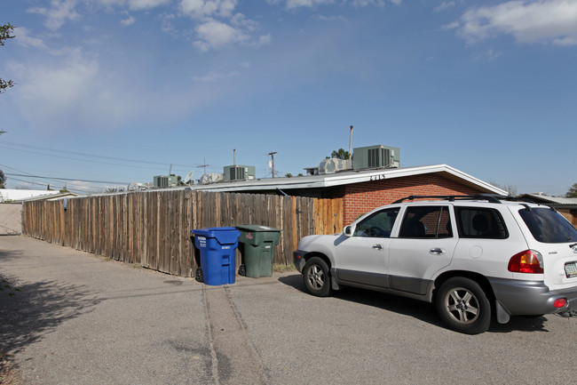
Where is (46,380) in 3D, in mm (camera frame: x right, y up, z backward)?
(-2314, -1792, -3977)

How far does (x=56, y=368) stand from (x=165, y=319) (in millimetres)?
1880

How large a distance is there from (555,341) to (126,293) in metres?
6.84

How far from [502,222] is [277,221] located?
21.4 feet

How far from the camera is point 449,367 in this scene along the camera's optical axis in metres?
4.38

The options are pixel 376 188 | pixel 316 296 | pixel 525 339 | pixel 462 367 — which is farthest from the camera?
pixel 376 188

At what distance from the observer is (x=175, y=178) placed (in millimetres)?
26547

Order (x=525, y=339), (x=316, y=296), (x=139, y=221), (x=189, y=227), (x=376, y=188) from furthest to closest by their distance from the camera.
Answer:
(x=376, y=188)
(x=139, y=221)
(x=189, y=227)
(x=316, y=296)
(x=525, y=339)

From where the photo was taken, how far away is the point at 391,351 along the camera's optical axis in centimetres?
483

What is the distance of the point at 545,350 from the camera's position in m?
4.91

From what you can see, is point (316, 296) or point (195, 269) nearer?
point (316, 296)

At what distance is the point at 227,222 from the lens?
983cm

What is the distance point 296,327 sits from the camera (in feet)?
18.7

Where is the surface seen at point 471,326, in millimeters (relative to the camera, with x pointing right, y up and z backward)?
(2364, -1729, -5359)

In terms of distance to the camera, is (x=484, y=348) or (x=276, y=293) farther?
(x=276, y=293)

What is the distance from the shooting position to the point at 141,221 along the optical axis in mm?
10859

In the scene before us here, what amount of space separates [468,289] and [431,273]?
1.75 ft

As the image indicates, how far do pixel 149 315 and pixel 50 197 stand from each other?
27841 millimetres

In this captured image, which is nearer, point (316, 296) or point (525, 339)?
point (525, 339)

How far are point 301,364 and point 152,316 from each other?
2.76 metres

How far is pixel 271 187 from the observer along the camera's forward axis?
1348 cm

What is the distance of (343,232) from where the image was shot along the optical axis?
7.31 metres

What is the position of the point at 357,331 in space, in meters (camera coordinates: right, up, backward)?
(0.92, -1.86, -5.58)
